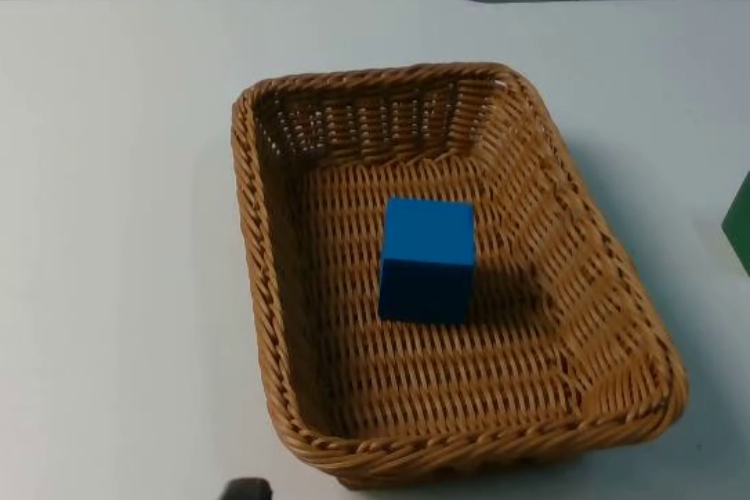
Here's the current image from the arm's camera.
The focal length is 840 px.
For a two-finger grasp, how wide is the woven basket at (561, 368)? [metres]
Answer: 0.197 m
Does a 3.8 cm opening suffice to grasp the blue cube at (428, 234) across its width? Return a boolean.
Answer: False
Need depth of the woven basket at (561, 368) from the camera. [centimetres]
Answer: 47.5 cm
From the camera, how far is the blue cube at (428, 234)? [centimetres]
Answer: 47.2 cm
